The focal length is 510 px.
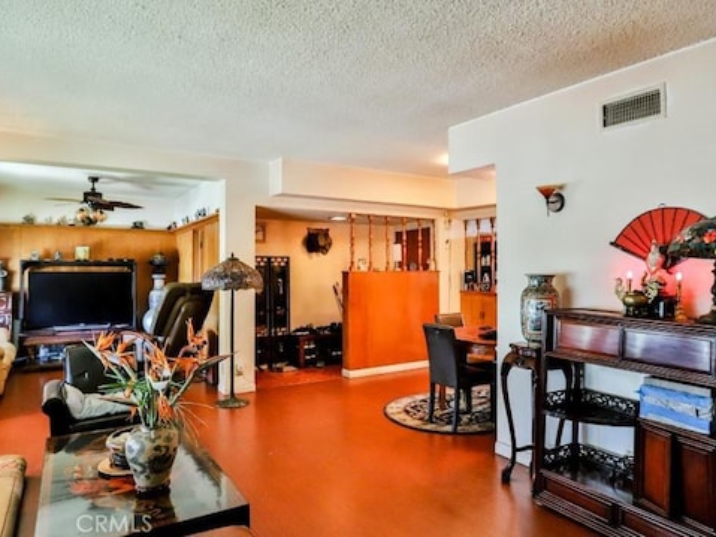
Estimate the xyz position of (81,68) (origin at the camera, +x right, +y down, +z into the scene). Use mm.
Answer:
(-1701, -1233, 3141)

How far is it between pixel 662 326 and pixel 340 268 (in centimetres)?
644

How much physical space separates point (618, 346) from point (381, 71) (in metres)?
2.13

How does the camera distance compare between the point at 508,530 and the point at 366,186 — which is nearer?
the point at 508,530

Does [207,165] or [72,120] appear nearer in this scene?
[72,120]

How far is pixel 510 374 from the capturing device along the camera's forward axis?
3.84m

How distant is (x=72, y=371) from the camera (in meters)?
3.92

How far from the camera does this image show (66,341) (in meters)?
7.54

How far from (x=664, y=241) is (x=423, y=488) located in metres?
2.09

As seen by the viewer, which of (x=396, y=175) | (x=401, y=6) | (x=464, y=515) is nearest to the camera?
(x=401, y=6)

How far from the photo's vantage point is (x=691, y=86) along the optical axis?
9.20ft

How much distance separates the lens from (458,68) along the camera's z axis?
3.11 meters

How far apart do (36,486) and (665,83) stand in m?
4.58

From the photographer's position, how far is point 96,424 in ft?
10.9

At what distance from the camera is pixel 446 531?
271 cm

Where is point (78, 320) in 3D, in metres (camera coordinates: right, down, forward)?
(-4.26, 0.80, 7.78)

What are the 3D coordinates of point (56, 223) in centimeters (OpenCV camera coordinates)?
(-465, -69, 787)

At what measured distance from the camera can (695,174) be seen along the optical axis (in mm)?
2768

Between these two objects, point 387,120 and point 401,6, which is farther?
point 387,120

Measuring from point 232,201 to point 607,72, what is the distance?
3.99 meters

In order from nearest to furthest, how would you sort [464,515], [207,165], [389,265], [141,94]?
[464,515]
[141,94]
[207,165]
[389,265]

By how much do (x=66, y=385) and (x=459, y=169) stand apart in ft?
11.1

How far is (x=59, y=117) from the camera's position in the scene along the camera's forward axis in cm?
417
